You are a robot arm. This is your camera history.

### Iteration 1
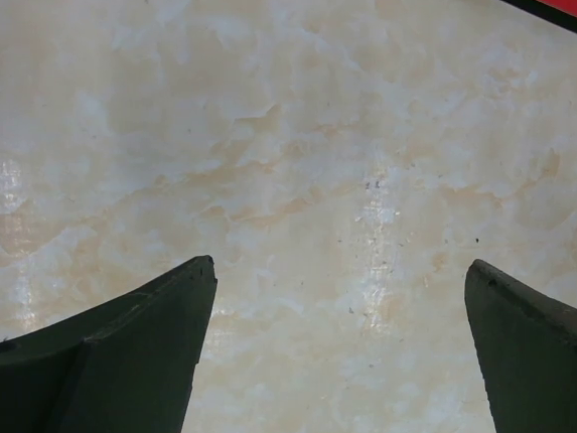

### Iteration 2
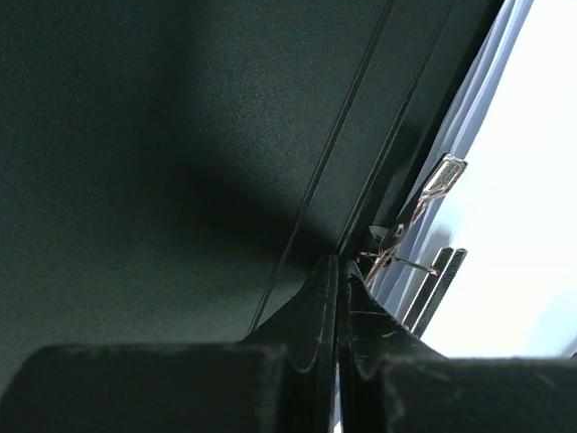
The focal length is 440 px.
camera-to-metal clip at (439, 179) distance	14.4 centimetres.
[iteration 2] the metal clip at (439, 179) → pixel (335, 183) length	3.6 centimetres.
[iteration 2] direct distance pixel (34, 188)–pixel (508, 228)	16.9 centimetres.
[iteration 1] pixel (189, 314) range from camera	13.1 centimetres.
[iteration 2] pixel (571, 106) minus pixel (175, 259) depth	3.1 centimetres.
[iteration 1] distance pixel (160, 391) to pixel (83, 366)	3.6 centimetres.
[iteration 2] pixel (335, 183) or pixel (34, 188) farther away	Pixel (335, 183).
